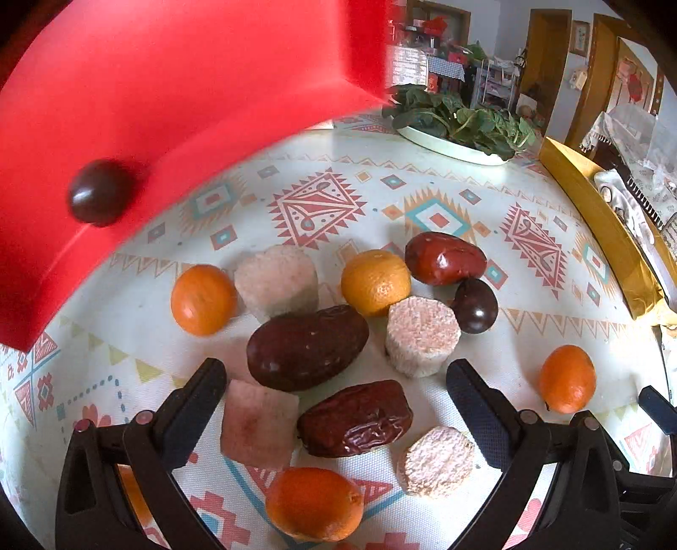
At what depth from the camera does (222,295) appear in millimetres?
117

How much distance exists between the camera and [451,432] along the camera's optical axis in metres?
0.082

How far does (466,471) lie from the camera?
70 millimetres

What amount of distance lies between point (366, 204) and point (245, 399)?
154 millimetres

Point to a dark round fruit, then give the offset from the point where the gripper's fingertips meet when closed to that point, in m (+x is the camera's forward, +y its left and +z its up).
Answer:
(476,307), offset (-0.020, -0.066, 0.024)

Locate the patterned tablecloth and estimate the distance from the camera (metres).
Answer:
(322,203), 0.186 metres

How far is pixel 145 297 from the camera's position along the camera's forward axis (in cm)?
13.7

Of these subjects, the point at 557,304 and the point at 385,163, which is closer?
the point at 557,304

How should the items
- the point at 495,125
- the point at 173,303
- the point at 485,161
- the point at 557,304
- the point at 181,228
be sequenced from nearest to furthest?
the point at 173,303 → the point at 557,304 → the point at 181,228 → the point at 495,125 → the point at 485,161

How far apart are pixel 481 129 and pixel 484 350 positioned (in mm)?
225

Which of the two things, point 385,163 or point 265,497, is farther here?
point 385,163

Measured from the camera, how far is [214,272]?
119 millimetres

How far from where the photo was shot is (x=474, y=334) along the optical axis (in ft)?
0.406

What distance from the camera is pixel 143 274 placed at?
0.483ft

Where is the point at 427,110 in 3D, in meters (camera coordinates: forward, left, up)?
(0.231, -0.100, 0.195)

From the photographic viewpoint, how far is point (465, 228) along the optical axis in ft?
0.569

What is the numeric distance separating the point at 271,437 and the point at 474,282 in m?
0.113

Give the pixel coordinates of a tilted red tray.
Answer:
(169,85)

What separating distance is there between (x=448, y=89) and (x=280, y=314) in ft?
10.723

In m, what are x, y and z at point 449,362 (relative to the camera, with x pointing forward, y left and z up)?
(0.115, -0.055, -0.038)
